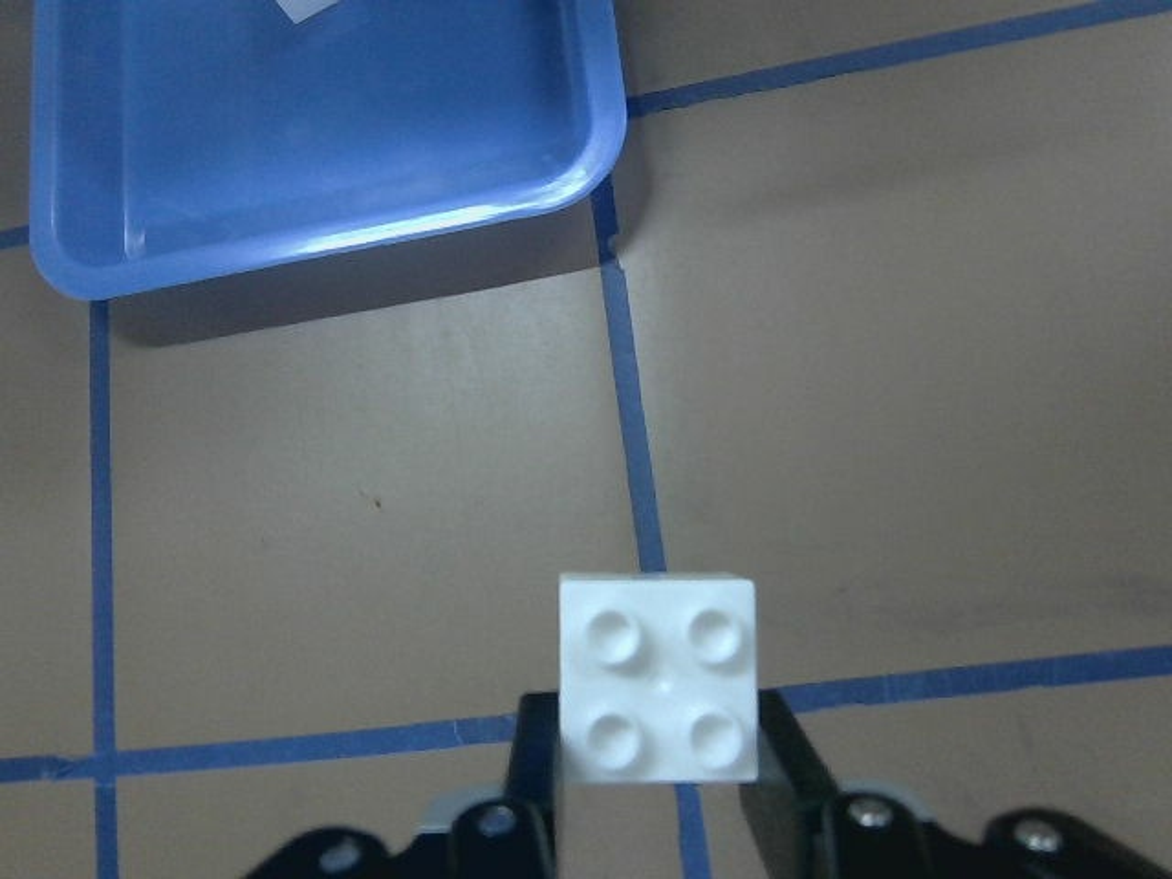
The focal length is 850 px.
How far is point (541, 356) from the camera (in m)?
0.348
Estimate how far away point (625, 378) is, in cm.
33.9
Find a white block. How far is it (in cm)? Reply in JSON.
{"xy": [656, 649], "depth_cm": 13.6}
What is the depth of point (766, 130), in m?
0.344
